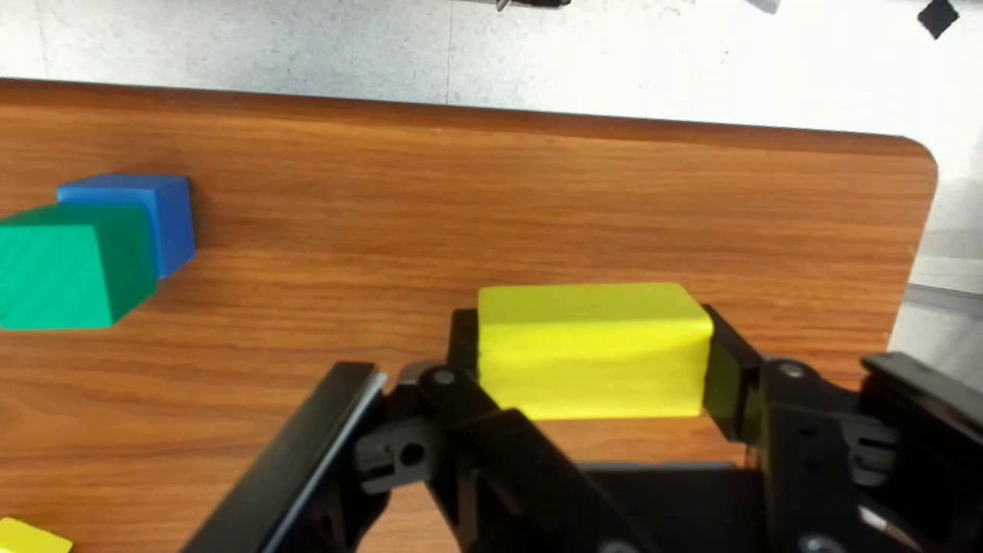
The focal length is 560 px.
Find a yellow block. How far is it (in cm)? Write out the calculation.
Location: (590, 377)
Edges: (594, 284), (597, 418)
Size in pixels = sqrt((597 - 594)^2 + (418 - 284)^2) = 134 px
Physical size: about 3.9 cm
Depth = focal length * physical size / size in pixels = 560 * 3.9 / 134 = 16.3 cm
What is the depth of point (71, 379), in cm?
22.1
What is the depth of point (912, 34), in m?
0.99
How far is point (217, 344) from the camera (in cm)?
22.3
